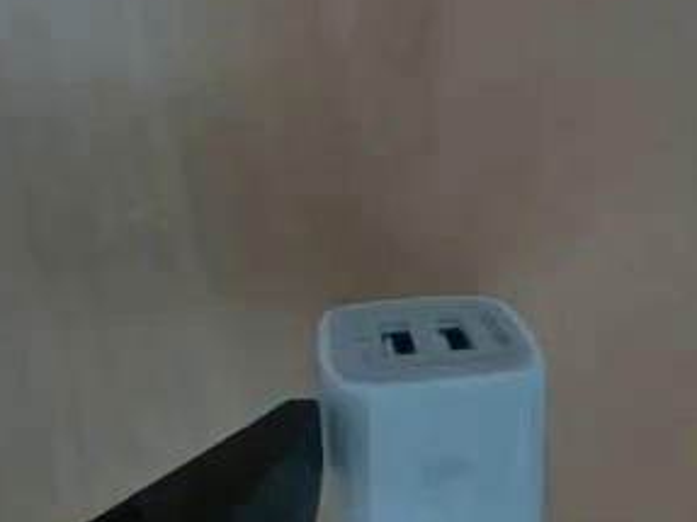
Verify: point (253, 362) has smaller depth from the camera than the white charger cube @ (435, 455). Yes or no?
no
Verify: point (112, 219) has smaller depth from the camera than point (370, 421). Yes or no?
no
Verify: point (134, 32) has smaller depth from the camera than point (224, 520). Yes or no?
no
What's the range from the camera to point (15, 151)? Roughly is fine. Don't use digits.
twelve centimetres
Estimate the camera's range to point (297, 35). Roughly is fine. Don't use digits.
twelve centimetres
